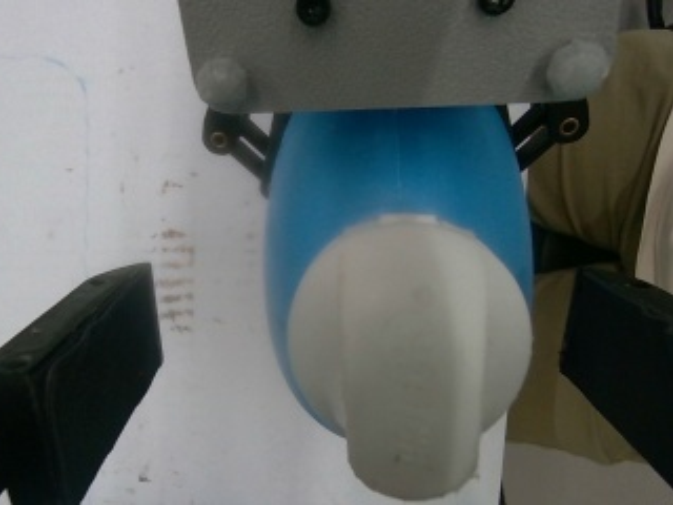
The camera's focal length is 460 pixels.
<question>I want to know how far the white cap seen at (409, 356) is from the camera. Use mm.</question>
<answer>65 mm</answer>
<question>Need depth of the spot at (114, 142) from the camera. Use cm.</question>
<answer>30.5 cm</answer>
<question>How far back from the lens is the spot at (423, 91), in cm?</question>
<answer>7.1 cm</answer>
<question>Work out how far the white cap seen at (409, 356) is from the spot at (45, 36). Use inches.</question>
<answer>13.9 in</answer>
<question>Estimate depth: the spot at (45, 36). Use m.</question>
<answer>0.298 m</answer>
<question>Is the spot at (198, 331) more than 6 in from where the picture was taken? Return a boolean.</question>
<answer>true</answer>
